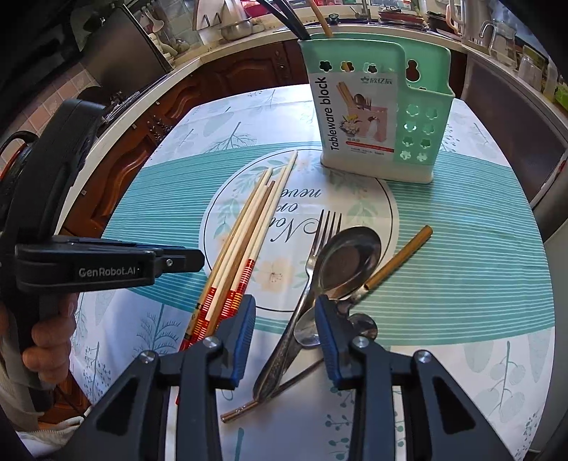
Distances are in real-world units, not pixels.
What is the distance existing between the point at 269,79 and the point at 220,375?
0.989 meters

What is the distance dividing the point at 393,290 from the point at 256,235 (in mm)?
129

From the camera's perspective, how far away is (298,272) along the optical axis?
180 millimetres

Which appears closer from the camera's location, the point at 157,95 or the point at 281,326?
the point at 281,326

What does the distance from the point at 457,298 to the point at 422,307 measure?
0.115ft

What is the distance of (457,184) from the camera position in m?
0.183

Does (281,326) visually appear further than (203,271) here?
No

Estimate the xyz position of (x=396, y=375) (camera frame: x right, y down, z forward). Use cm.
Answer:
(4.2, 5.0, 6.4)

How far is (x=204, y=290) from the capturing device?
0.606 feet

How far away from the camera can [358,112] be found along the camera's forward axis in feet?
0.491

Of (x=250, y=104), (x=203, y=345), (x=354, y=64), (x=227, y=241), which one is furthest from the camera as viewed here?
(x=250, y=104)

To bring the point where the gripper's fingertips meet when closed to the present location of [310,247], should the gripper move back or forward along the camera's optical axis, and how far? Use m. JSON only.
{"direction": "forward", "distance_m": 0.059}

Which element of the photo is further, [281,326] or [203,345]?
[281,326]

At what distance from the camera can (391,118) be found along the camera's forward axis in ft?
0.471

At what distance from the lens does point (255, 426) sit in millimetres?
124

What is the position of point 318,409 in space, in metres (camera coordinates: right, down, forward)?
(0.024, 0.120, 0.123)

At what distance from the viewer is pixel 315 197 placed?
21.4 cm

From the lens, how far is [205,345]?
0.245ft

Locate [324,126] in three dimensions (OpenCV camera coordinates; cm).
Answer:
(3.7, -11.0, 18.1)

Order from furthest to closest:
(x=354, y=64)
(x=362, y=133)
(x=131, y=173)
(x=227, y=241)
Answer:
(x=131, y=173)
(x=227, y=241)
(x=362, y=133)
(x=354, y=64)

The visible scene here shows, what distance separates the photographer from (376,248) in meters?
0.142

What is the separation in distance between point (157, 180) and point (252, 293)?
0.276 meters

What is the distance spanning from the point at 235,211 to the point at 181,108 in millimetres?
671

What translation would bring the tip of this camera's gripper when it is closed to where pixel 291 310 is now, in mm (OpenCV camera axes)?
(4, 16, 37)

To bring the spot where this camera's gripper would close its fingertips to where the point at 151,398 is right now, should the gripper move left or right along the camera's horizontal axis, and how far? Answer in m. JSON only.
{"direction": "left", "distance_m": 0.046}

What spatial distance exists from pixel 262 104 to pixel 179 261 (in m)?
0.355

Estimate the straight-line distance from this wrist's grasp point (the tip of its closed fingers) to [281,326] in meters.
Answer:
0.042
